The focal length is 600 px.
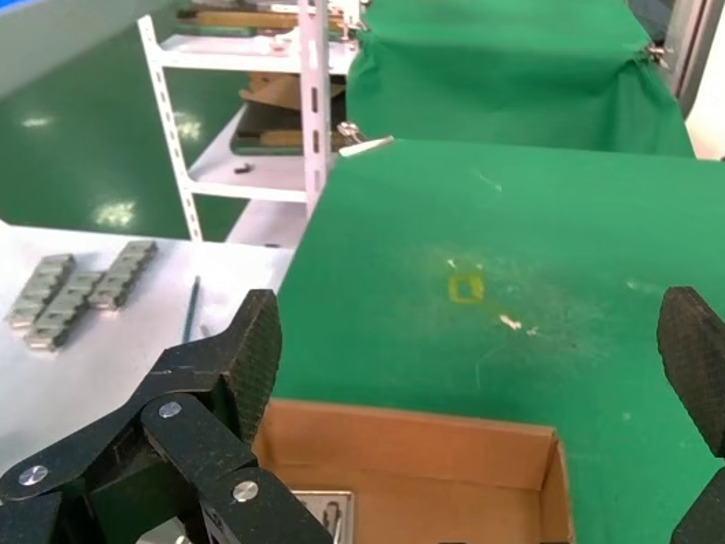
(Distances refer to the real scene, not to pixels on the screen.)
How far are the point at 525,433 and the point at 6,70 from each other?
30.0 centimetres

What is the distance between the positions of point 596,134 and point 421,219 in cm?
80.2

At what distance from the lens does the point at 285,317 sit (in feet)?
1.660

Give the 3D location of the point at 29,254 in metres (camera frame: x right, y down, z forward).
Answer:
(-0.412, -0.023, 0.787)

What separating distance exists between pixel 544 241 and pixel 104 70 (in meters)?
3.107

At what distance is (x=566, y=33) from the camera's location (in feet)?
3.917

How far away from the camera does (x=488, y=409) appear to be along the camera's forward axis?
0.423 m

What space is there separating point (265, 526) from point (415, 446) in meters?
0.296

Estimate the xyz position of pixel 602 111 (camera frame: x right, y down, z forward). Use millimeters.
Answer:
(507, -340, 1210)

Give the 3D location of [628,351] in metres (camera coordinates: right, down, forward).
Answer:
(0.216, 0.065, 0.464)

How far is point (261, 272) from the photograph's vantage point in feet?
2.424

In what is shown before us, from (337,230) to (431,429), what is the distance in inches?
11.41

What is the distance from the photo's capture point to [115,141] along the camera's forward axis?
98.32 inches

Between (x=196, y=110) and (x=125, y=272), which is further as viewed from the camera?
(x=196, y=110)

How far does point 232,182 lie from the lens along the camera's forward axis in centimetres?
160.6

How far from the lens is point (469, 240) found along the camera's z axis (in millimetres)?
591

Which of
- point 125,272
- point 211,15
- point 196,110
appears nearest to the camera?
point 125,272

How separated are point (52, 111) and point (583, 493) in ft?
9.586

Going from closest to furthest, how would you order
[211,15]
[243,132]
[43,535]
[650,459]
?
1. [43,535]
2. [650,459]
3. [211,15]
4. [243,132]

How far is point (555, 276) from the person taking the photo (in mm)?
543

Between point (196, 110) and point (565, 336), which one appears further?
point (196, 110)

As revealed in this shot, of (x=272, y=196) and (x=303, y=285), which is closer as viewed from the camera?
(x=303, y=285)

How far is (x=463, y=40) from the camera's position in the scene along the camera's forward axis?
1.163 metres
